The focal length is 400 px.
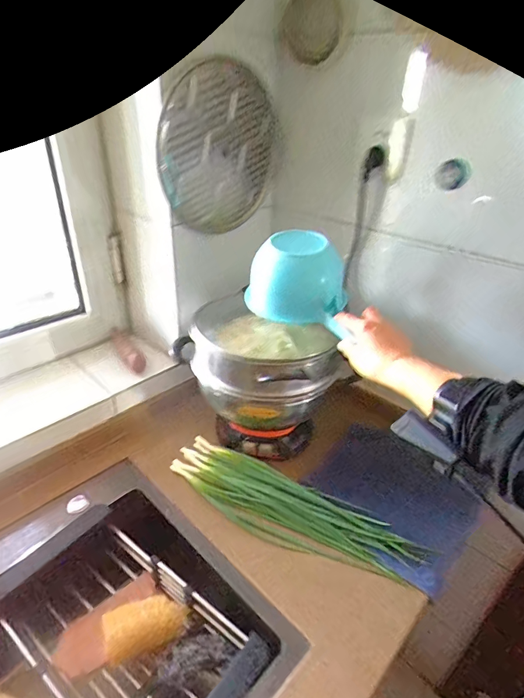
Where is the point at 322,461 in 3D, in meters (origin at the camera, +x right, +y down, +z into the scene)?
(0.125, 0.233, 0.835)

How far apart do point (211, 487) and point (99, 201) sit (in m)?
0.606

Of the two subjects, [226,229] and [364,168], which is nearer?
[364,168]

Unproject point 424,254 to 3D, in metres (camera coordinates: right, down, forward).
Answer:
(0.340, -0.199, 0.847)

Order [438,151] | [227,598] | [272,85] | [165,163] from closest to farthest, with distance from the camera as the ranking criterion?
[227,598]
[165,163]
[272,85]
[438,151]

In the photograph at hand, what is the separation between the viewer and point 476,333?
3.142ft

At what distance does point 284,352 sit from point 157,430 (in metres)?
0.343

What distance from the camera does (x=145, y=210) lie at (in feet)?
2.530

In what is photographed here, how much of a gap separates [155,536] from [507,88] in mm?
936

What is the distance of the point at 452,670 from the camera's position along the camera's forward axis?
0.870 meters

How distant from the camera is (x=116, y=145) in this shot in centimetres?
74.2

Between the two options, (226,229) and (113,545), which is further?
(226,229)

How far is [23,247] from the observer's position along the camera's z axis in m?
0.938

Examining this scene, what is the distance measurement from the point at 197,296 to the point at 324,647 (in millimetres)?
596

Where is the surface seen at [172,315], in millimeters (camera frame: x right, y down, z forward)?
(-184, -69, 831)

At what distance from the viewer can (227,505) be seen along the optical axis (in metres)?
0.671

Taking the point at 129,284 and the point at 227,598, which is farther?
the point at 129,284

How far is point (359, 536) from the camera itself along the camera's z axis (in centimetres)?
62.6

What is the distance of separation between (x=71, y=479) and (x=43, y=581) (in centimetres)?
20.3

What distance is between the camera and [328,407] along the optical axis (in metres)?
0.800

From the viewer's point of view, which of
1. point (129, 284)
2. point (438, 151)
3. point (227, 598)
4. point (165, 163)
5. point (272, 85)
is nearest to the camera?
point (227, 598)

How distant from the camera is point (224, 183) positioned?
76.2 centimetres

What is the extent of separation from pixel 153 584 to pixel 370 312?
21.07 inches
